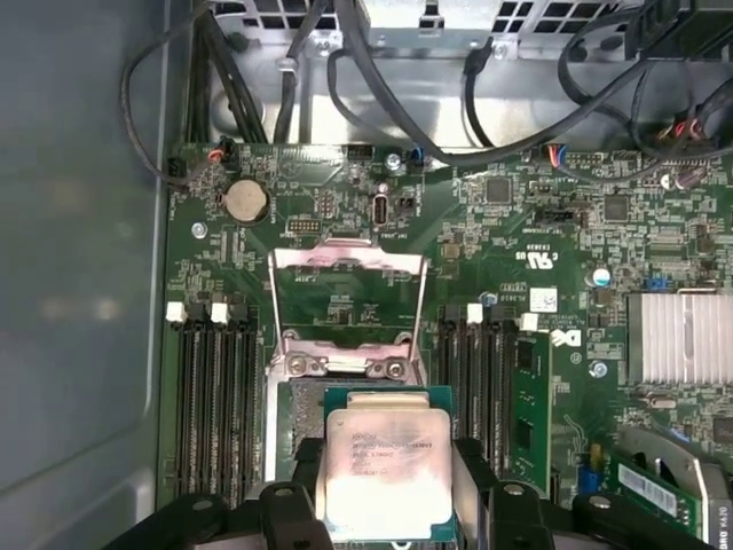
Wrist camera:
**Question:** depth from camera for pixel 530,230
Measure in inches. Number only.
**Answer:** 8.7

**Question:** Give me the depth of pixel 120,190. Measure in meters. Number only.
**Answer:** 0.187

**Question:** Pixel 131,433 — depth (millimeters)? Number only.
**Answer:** 198

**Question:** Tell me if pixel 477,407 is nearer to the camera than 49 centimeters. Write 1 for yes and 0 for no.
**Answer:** 1

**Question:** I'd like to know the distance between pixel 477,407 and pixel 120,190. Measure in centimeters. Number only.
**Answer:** 18.4

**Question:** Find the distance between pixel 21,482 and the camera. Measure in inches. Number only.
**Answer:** 5.3

